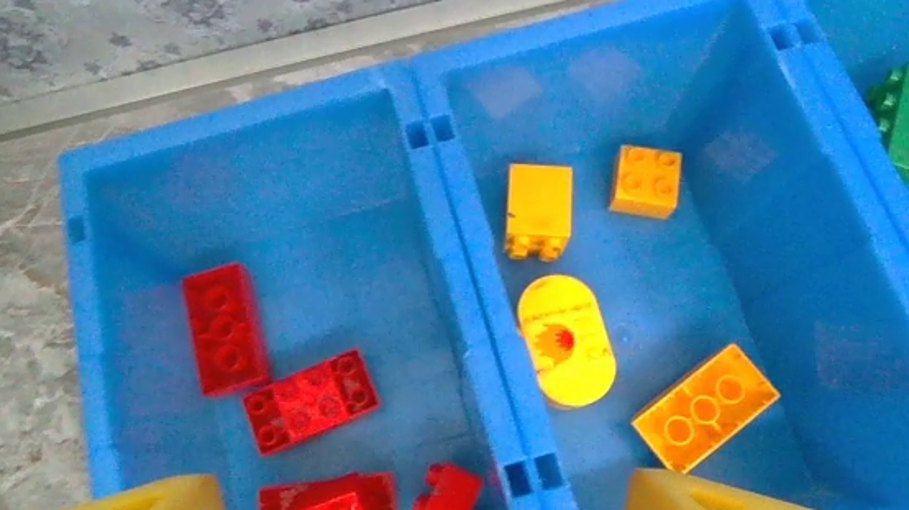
In this photo, which way must the blue bin near (x=310, y=184) travel vertically to reach the small red plastic brick near (x=219, y=294): up or down? Format: JSON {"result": "down"}
Which direction must the blue bin near (x=310, y=184) be moved, horizontally, to be centred in the photograph? Format: JSON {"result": "right"}
For the orange brick near (x=693, y=420) to end up at the small red plastic brick near (x=219, y=294), does it shift right or left? Format: JSON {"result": "left"}
With the blue bin near (x=310, y=184) as the fixed target, is the orange brick near (x=693, y=420) moved down or up in the image? Format: JSON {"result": "up"}
